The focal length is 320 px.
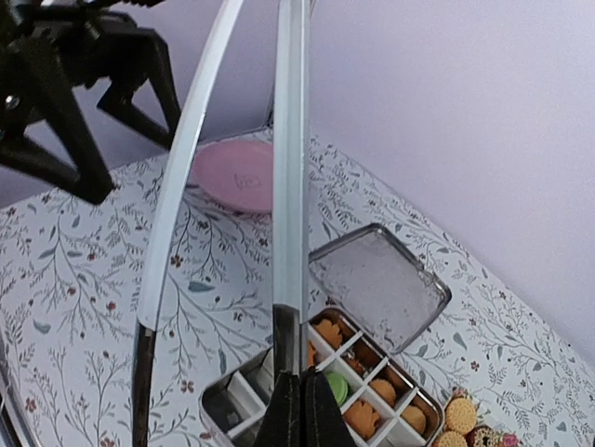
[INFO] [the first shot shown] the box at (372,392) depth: 271 mm.
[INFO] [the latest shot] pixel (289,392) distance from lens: 78 mm.
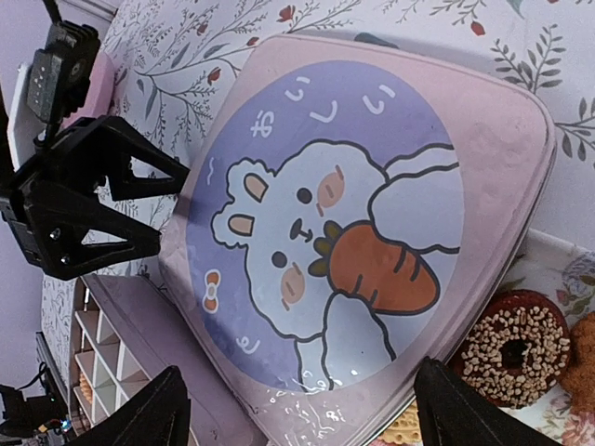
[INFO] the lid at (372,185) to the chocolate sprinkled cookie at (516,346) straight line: 82 mm.
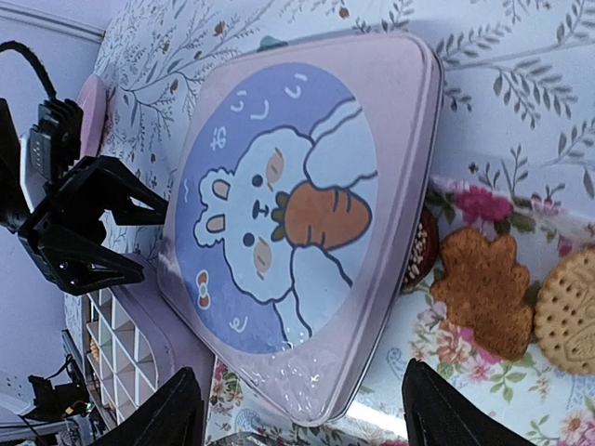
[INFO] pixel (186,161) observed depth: 223 mm.
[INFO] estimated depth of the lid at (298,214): 144 mm.
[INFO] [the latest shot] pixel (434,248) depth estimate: 122 mm.
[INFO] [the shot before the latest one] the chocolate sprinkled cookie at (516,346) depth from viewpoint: 85 mm.
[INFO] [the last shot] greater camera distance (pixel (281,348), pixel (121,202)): Pixel (121,202).
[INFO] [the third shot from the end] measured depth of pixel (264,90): 714 mm.
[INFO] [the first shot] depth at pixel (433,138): 553 mm.
